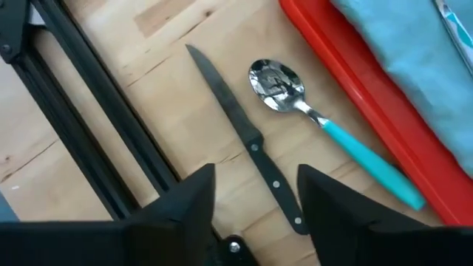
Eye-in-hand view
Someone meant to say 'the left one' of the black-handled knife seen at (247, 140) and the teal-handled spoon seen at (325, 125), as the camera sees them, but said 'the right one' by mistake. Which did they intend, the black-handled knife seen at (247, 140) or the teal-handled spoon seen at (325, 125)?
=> the black-handled knife
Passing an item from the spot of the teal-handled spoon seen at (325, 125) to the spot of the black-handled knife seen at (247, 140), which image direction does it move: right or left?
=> left
